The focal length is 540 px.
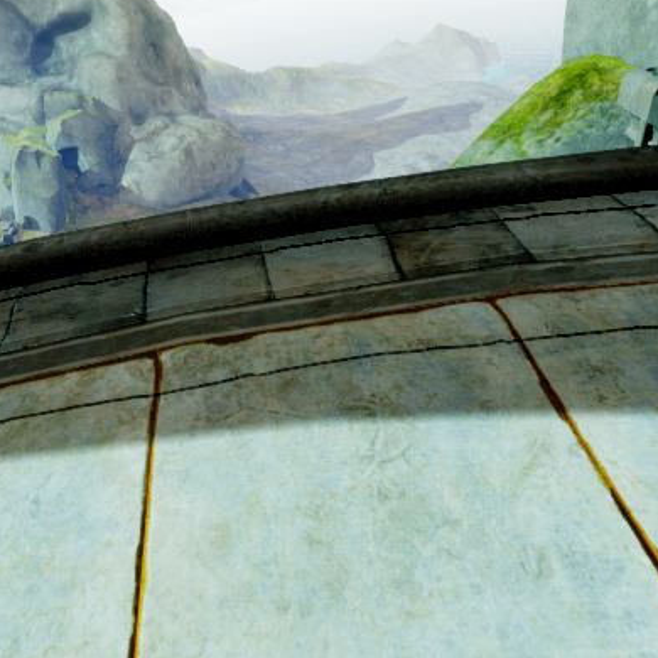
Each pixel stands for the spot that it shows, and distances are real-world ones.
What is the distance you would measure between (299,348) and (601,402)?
746 mm

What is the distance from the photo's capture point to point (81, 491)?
110 cm

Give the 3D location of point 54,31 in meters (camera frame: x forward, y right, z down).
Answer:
(34.92, -17.14, -18.23)

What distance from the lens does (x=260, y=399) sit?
4.34 ft

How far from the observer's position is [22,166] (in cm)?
2850

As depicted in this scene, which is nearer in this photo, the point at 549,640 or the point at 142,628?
the point at 549,640

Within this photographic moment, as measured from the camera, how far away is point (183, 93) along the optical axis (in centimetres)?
3792

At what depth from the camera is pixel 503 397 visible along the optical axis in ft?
4.12

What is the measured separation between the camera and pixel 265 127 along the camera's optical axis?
55200mm

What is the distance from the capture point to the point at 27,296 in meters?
1.96

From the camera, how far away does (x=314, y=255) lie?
79.4 inches

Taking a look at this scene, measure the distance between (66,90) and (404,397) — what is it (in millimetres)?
38974

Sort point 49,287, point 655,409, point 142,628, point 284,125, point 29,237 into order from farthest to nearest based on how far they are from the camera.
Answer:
point 284,125 > point 29,237 > point 49,287 > point 655,409 > point 142,628

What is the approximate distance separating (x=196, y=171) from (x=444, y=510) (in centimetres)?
3521

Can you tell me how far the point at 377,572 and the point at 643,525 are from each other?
0.47 meters

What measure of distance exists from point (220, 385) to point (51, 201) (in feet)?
104

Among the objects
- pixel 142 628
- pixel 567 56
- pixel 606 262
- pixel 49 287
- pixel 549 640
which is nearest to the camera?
pixel 549 640

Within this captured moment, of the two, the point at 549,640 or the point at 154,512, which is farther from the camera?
the point at 154,512

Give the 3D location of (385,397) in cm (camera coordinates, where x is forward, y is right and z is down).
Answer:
(129, 13, 17)

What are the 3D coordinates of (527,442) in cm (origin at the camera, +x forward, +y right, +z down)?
(113, 41, 24)

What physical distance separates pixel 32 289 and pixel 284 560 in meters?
1.61

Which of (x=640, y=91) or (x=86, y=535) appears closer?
(x=86, y=535)

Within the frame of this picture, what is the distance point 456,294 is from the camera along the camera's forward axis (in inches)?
66.0
